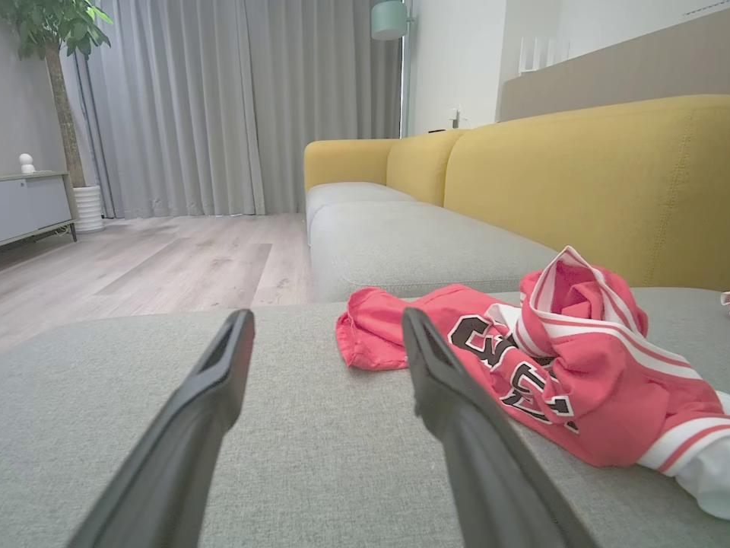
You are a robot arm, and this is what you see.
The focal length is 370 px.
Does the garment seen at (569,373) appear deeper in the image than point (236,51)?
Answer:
No
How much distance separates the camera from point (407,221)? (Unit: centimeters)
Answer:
The camera is 113.3 cm from point (407,221).
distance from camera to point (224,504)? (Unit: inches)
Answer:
It's roughly 7.9 in from the lens.
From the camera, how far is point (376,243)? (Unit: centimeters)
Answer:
Maybe 89.1 cm.
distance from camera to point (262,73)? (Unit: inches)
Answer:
That's 134.6 in.
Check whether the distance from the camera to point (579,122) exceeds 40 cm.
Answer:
Yes
